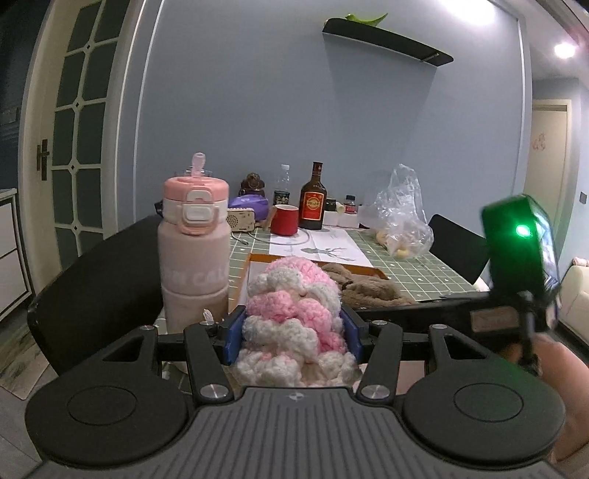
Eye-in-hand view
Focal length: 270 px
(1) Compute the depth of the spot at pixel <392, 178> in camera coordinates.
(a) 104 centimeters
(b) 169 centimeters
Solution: a
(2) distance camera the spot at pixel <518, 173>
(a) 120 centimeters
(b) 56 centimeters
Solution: a
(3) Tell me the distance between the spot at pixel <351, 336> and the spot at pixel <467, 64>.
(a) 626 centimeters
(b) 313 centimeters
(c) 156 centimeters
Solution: c
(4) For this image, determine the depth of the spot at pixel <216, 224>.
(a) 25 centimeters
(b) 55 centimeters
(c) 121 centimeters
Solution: a
